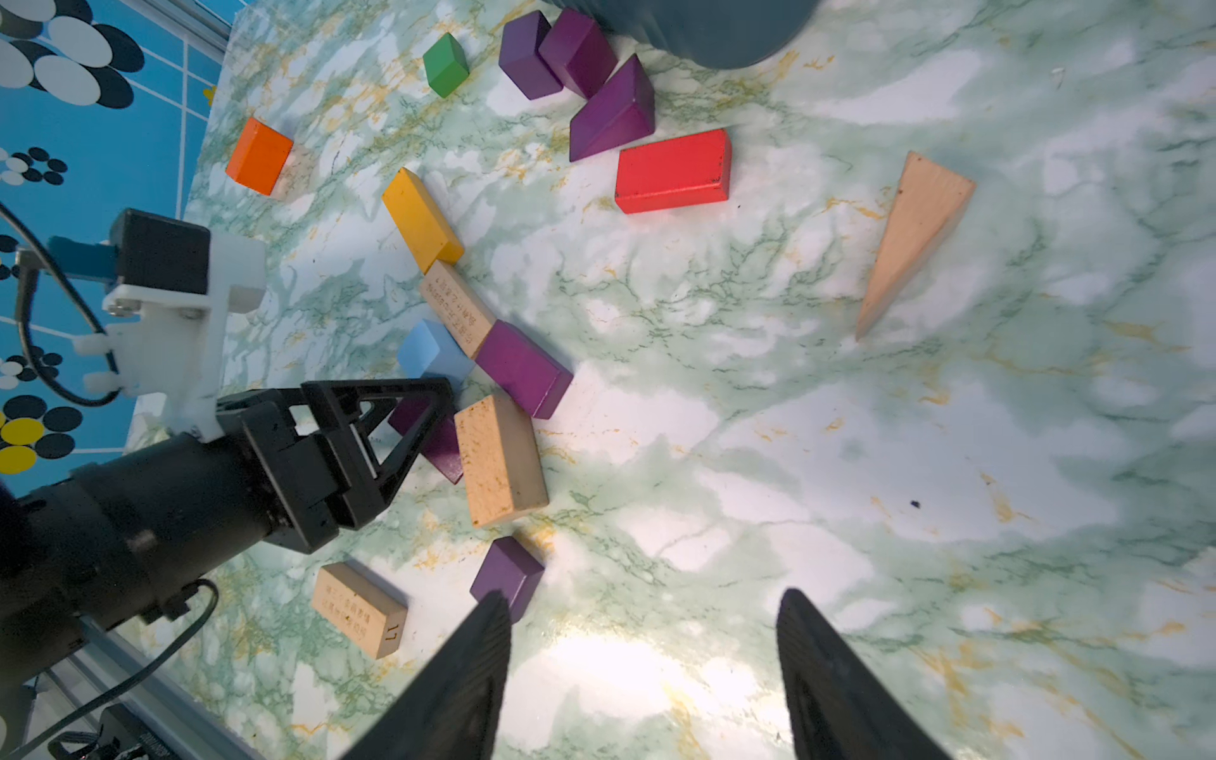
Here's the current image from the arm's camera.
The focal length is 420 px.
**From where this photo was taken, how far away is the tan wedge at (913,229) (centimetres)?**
It's about 15.5 centimetres away.

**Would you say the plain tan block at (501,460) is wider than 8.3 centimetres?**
No

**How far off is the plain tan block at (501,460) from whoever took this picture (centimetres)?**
It's about 21.6 centimetres away.

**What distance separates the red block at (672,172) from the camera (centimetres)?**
The depth is 21.9 centimetres.

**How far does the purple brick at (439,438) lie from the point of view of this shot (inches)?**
Depth: 10.3 inches.

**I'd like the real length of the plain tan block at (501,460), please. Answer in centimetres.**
Roughly 6.1 centimetres.

